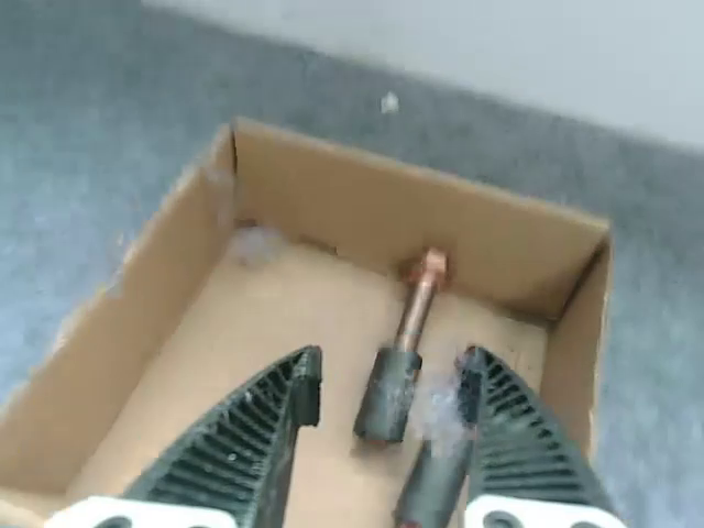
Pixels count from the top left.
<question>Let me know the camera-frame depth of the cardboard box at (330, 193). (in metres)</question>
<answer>0.201 m</answer>
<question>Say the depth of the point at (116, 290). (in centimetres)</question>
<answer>15.9 cm</answer>
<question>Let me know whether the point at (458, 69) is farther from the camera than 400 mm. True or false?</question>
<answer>False</answer>
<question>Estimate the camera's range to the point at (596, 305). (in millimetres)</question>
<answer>174 mm</answer>
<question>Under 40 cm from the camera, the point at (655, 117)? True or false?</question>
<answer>True</answer>
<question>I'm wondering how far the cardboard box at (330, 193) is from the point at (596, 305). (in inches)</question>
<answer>4.2 in</answer>
